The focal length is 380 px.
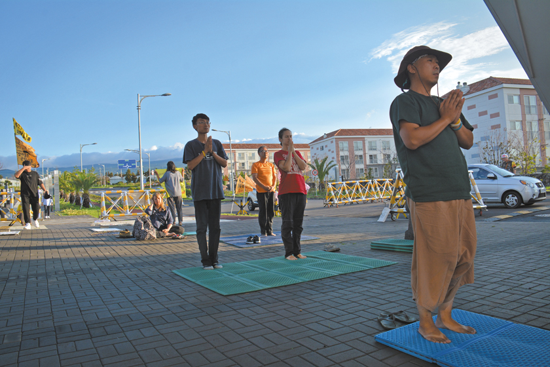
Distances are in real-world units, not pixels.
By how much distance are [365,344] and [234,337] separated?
95 centimetres

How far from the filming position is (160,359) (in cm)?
245

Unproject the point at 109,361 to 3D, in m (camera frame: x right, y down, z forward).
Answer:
(-1.07, 1.16, 2.44)

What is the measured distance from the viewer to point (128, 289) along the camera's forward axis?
14.4 feet

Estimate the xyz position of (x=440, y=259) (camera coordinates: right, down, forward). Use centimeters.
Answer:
(107, 49, 242)

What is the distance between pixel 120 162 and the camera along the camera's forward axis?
181 ft

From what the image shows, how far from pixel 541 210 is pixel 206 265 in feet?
37.5

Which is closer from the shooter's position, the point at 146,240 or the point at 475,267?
the point at 475,267

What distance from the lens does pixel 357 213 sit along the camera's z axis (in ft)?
52.3

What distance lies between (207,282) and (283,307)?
1354mm

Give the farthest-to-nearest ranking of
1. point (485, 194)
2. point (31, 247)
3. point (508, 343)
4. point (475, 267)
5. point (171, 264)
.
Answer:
point (485, 194) → point (31, 247) → point (171, 264) → point (475, 267) → point (508, 343)

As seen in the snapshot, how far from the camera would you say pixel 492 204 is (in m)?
15.6

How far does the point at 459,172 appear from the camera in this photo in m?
2.47

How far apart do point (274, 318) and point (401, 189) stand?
29.8 ft

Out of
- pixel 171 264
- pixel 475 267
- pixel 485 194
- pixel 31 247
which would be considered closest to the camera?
pixel 475 267

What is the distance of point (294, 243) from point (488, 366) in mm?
3849

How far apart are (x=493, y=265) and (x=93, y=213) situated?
23.2 metres

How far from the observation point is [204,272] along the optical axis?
5152 millimetres

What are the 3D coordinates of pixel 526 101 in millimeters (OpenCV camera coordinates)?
(29752, -9711, 44375)

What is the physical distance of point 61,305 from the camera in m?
3.78

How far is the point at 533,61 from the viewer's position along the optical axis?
8.94 feet

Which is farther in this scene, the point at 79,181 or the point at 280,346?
the point at 79,181

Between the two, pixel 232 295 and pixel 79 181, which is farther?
pixel 79 181
